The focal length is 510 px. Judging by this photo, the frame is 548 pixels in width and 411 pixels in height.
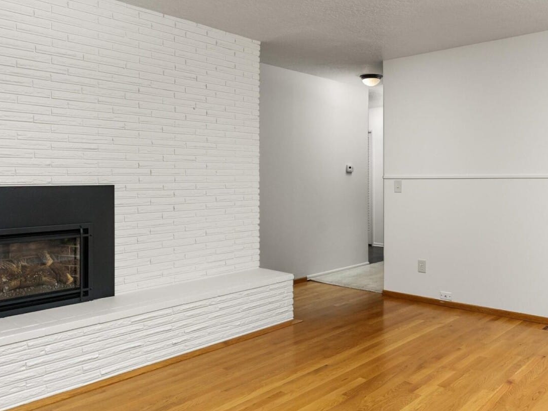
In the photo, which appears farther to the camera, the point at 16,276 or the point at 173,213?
the point at 173,213

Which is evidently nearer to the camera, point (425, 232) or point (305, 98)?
point (425, 232)

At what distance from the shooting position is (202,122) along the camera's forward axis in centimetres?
429

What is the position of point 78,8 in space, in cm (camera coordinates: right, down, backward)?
(-132, -134, -351)

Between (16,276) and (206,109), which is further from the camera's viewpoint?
(206,109)

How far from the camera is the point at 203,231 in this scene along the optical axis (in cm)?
435

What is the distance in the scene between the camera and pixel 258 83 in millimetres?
4682

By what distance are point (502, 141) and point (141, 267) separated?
327 centimetres

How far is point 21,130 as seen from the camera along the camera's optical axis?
3297 mm

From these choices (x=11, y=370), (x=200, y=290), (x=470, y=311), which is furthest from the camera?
(x=470, y=311)

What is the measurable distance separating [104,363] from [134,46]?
7.25 feet

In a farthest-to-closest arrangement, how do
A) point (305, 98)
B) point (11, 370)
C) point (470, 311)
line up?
point (305, 98), point (470, 311), point (11, 370)

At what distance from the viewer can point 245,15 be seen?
394 cm

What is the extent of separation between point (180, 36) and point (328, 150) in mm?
2805

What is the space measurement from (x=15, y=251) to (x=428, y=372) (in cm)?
269

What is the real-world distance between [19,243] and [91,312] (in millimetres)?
628

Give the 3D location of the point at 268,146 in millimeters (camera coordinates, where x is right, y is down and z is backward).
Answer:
(-52, -661, -5686)

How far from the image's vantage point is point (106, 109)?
3.70 meters

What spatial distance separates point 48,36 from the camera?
338 cm

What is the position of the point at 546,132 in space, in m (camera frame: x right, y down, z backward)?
(2.34, -0.62, -4.21)

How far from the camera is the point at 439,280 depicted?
4.97m

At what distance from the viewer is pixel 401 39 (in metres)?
4.46

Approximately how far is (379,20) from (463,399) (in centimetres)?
281
